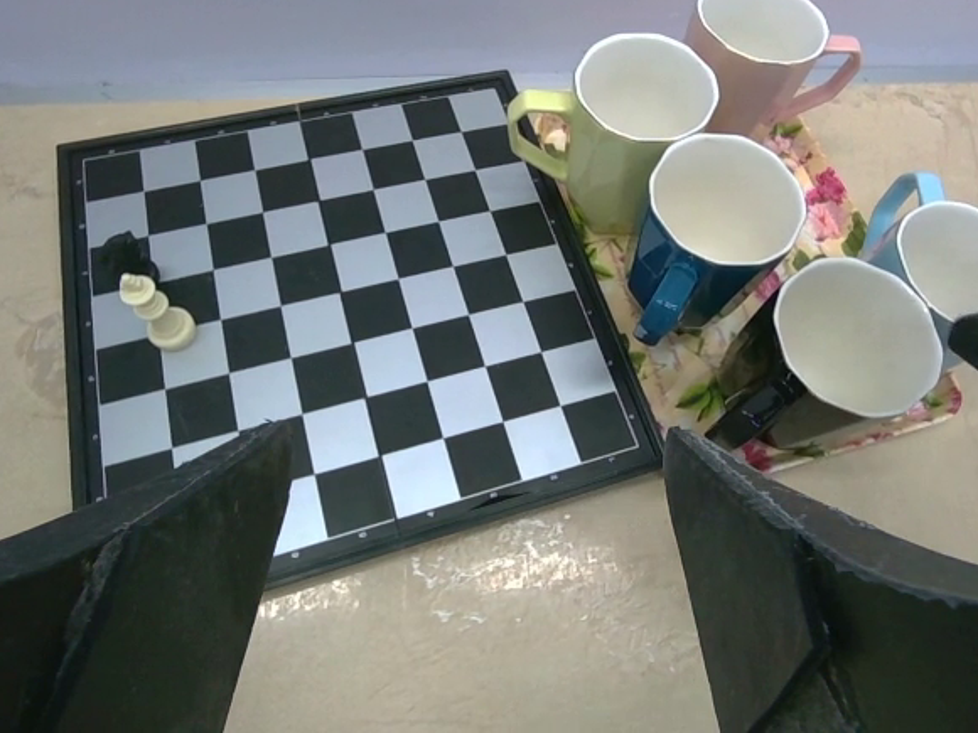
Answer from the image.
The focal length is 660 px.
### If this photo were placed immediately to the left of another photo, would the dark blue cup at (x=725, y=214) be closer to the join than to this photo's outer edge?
yes

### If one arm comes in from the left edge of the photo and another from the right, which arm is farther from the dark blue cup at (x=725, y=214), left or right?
left

